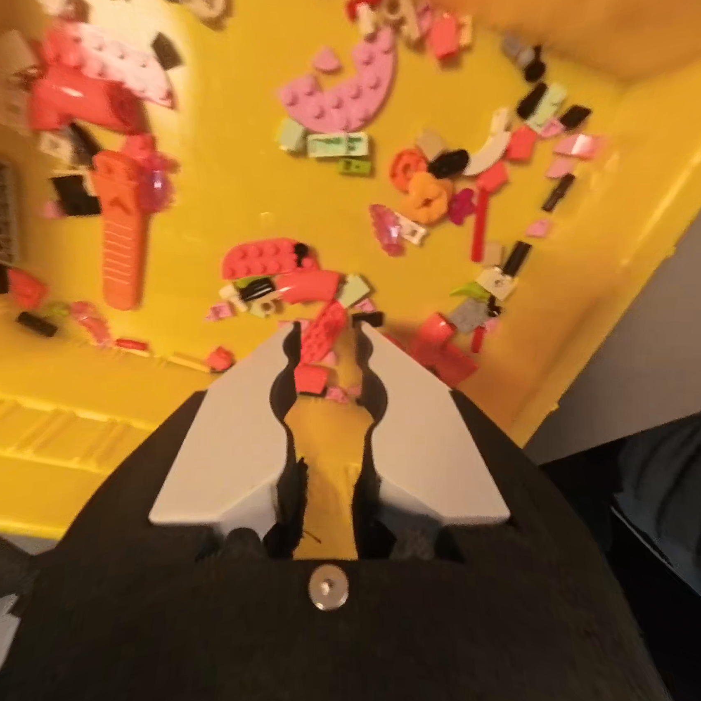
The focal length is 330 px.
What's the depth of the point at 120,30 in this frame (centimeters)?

The point at 120,30 sits about 12.4 cm away.

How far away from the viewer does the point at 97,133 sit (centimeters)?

Close to 13.8 cm.

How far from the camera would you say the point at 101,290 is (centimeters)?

Approximately 16.8 cm.

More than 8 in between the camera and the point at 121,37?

Nope

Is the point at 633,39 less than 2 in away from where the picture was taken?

Nope

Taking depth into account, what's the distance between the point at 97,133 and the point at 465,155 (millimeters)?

Approximately 155 mm.

